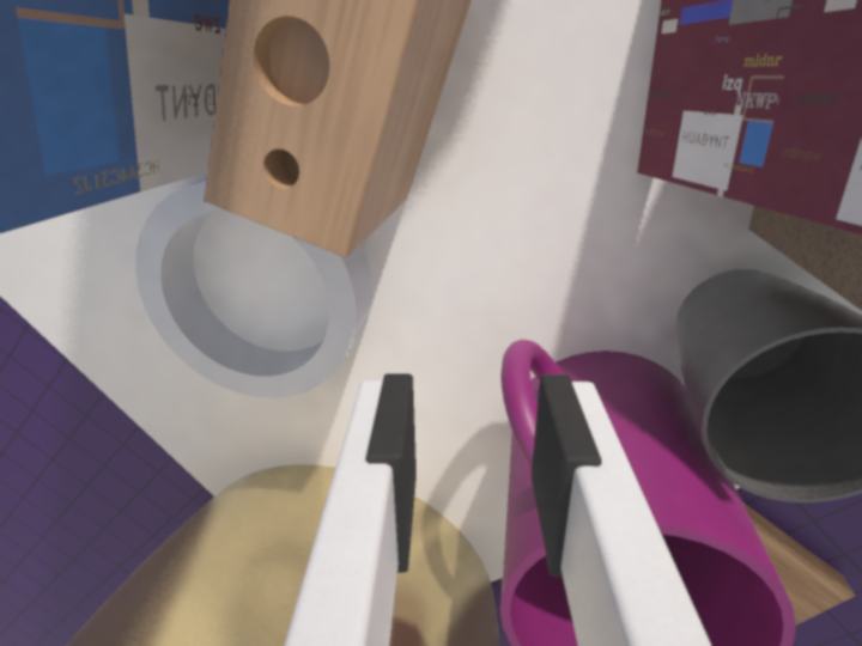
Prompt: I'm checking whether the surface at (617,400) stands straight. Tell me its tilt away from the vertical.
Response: 0°

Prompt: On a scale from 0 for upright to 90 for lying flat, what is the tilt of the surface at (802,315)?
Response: 3°

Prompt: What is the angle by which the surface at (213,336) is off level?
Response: 90°

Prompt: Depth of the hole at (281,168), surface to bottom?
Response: 14mm

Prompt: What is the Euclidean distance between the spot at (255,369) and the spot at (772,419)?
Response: 214mm

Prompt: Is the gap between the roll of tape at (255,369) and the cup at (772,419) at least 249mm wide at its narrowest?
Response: nope

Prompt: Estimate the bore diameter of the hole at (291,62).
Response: 19mm

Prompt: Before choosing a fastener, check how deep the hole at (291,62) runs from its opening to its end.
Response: 9mm

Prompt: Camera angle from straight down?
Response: 27°

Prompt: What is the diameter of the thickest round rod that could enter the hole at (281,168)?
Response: 10mm

